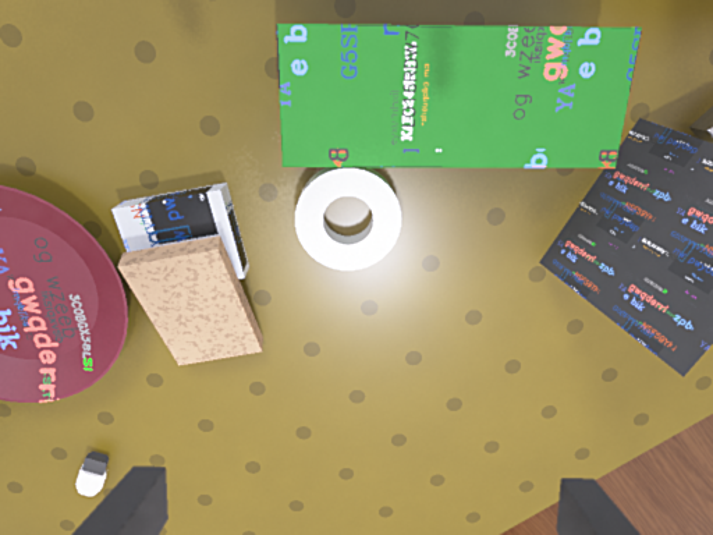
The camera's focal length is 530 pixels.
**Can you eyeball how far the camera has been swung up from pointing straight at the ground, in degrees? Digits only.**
22

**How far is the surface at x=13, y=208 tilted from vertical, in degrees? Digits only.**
57

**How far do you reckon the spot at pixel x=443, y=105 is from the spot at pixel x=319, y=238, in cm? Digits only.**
11

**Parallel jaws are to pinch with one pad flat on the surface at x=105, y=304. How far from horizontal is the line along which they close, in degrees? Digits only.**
57

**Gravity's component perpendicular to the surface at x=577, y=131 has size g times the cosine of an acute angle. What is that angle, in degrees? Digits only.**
0

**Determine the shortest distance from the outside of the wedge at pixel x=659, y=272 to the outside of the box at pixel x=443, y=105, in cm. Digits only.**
3

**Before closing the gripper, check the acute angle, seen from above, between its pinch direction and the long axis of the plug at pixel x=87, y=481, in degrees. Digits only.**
67

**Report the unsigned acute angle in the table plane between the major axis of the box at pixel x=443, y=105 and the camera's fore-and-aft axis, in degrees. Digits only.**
85

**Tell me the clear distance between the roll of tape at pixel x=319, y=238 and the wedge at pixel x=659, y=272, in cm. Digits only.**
10

